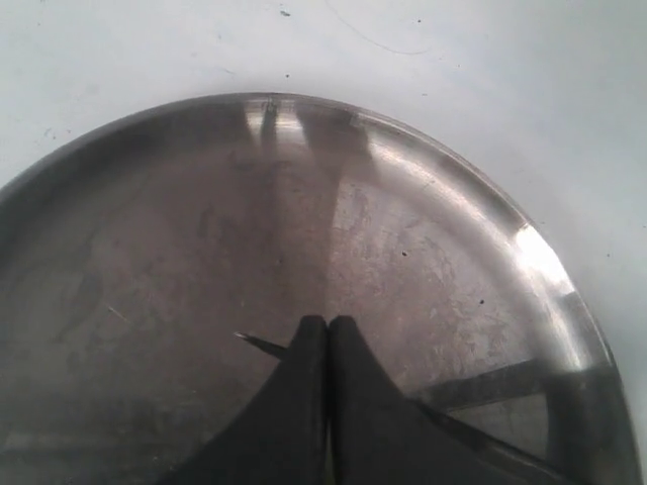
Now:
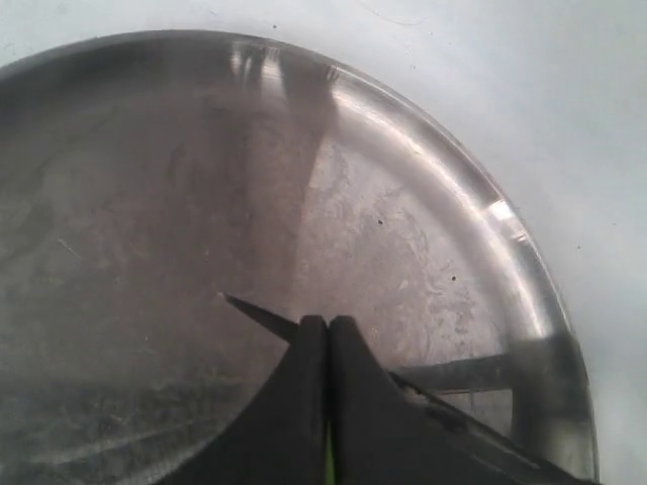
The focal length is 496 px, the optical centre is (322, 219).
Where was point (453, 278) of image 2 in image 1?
[481, 302]
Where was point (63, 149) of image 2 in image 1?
[104, 222]
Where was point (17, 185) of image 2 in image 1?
[67, 260]
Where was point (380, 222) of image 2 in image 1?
[404, 254]
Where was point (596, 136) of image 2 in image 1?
[617, 139]
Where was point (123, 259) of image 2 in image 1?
[167, 318]
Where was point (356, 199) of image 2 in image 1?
[379, 234]
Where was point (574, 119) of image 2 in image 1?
[592, 125]
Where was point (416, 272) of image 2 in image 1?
[443, 299]
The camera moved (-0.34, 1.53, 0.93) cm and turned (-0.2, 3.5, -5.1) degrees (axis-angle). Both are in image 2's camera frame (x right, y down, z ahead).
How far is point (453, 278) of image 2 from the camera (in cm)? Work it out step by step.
In image 1: (481, 302)
Lens distortion: small
Corrected for the turn = (481, 302) rotated by (0.2, -3.5, 5.1) degrees = (440, 311)
Disparity in y = 311 − 278 = 33 px
Pixels from centre = 311 − 219 = 92 px
Depth = (focal length × move down − pixels from centre × move ahead) ÷ disparity = (496 × 1.53 − 92 × 0.93) ÷ 33 = (758.88 − 85.56) ÷ 33 = 673.32 ÷ 33 = 20.4 cm
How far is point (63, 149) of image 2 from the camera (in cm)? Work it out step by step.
In image 1: (104, 222)
Lens distortion: small
Corrected for the turn = (104, 222) rotated by (0.2, -3.5, 5.1) degrees = (68, 199)
Disparity in y = 199 − 149 = 50 px
Pixels from centre = 199 − 219 = -20 px
Depth = (focal length × move down − pixels from centre × move ahead) ÷ disparity = (496 × 1.53 − (-20) × 0.93) ÷ 50 = (758.88 − (-18.6)) ÷ 50 = 777.48 ÷ 50 = 15.5 cm
